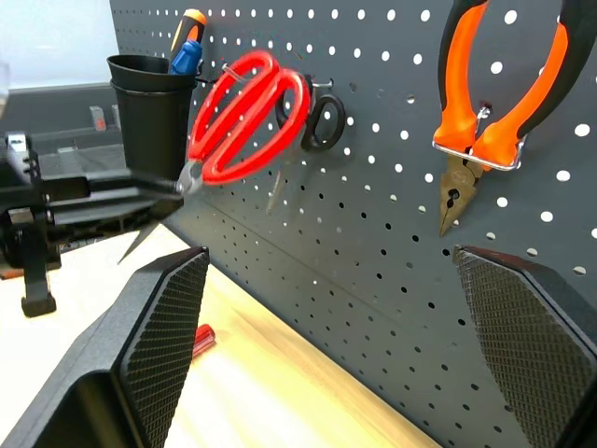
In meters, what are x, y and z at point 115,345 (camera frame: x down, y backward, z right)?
(0.020, -0.061, -0.030)

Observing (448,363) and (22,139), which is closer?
(22,139)

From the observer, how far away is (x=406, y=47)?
22.3 cm

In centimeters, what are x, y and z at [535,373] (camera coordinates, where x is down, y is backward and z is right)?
(2.9, -7.1, 4.8)

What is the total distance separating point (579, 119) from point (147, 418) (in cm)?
21.1

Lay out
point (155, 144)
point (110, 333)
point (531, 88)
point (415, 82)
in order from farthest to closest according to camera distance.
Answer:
point (155, 144) > point (415, 82) > point (531, 88) > point (110, 333)

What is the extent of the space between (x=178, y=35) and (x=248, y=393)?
362 mm

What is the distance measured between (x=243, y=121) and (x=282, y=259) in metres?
0.218

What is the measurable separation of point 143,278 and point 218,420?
12.05 inches

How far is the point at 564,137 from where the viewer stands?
17.8 cm

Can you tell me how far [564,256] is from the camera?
196 millimetres

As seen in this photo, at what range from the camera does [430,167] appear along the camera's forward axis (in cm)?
23.4

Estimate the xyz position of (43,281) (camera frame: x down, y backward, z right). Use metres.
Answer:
(0.028, -0.175, -0.121)

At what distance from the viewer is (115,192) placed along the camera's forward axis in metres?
0.203

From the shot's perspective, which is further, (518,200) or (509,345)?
(518,200)

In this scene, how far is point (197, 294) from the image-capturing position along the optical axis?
0.095m

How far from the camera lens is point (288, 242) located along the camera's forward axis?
0.386 meters

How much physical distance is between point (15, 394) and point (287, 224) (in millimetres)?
315

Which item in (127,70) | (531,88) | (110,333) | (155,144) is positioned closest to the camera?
(110,333)

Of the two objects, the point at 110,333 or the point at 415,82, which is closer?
the point at 110,333

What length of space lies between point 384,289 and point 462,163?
0.127 meters

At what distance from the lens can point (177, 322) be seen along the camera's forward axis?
0.079m

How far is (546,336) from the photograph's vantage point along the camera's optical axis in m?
0.069
